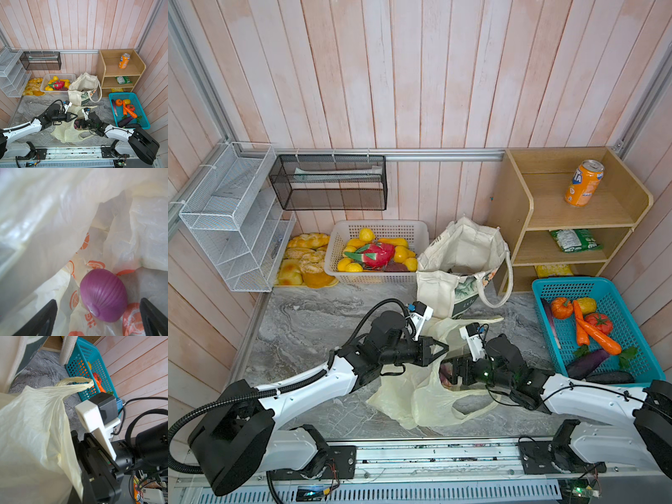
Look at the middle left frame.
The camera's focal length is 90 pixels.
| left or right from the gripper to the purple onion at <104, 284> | right |
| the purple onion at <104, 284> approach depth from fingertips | 27 mm |
